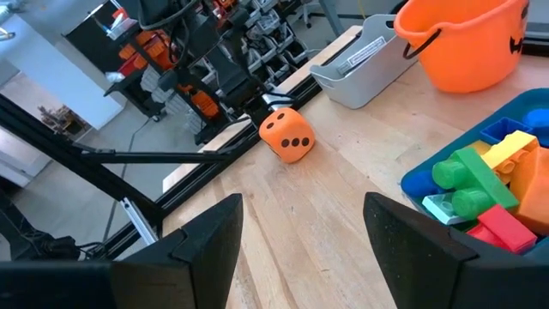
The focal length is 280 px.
Does the ray from the fingers go within 1 inch of the orange die seen at <286, 133>? (Y/N) Answer: N
Report the distance the orange die seen at <286, 133> lies ahead of the fingertips along the gripper's heading. Measure in inches. Digits only. Answer: 15.7
